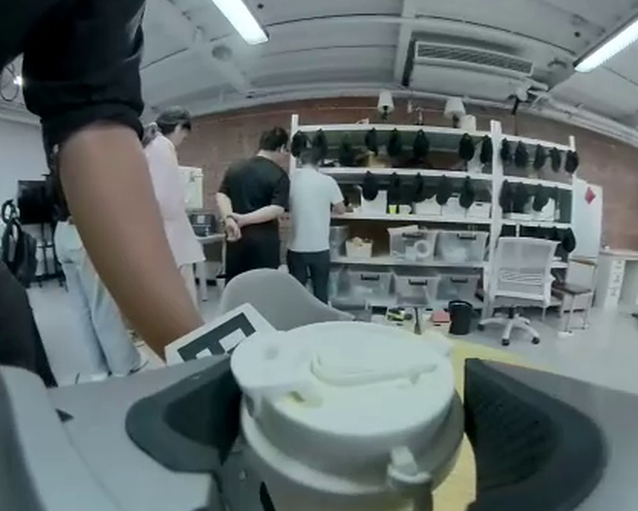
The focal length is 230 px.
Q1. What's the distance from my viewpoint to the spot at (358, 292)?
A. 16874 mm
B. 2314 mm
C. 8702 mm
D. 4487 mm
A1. B

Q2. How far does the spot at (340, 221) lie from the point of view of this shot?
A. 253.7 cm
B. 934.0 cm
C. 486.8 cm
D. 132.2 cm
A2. A

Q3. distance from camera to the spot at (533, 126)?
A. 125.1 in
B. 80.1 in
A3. B

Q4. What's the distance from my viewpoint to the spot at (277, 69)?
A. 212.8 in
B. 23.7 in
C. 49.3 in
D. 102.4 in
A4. D

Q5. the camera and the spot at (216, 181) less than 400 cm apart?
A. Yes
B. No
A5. A

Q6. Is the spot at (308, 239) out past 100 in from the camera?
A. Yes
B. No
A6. B

